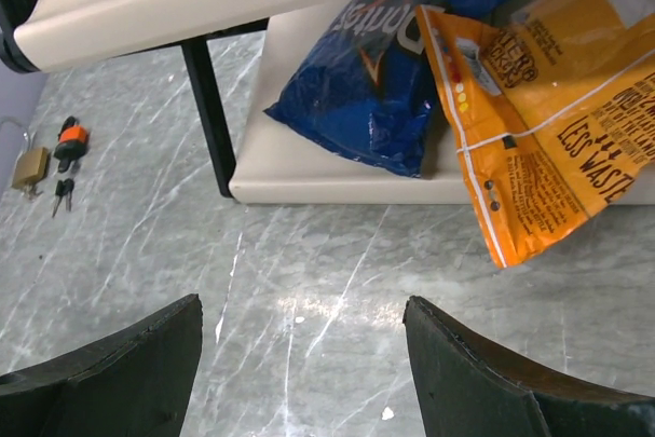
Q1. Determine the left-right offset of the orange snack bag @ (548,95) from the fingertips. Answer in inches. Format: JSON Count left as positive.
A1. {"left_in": -5.9}

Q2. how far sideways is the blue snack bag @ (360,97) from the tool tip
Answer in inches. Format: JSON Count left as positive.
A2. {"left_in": -1.4}

